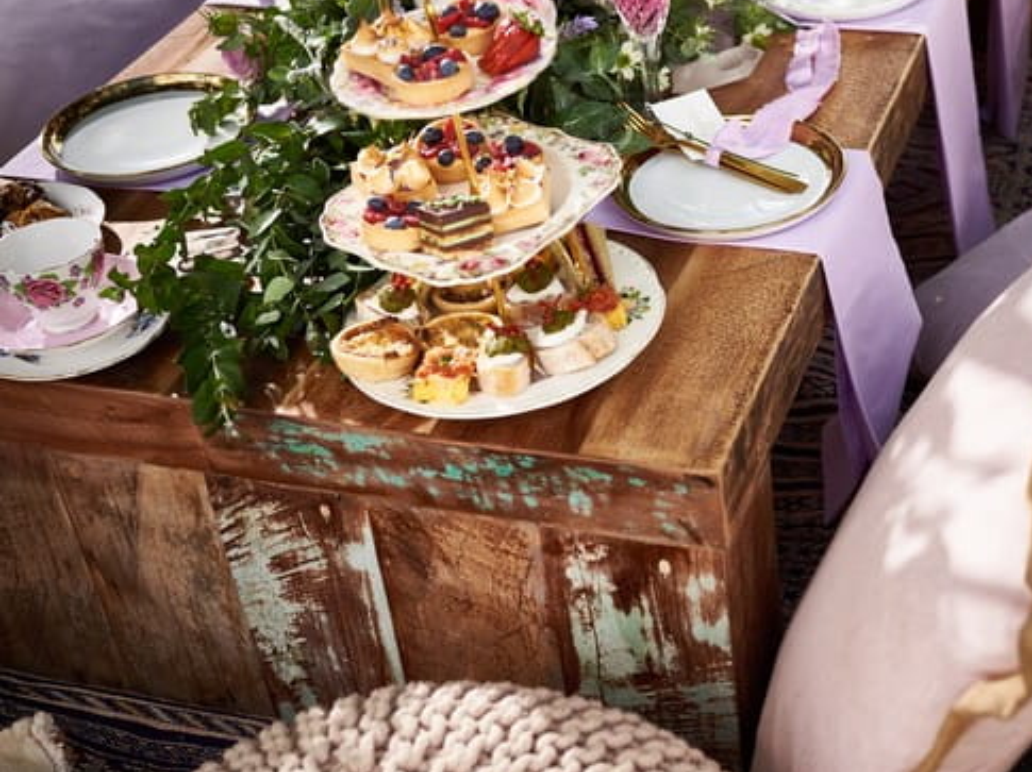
How far is the blush velvet cushion near (x=975, y=562) from where the picture was taken (feet)?
=> 6 feet
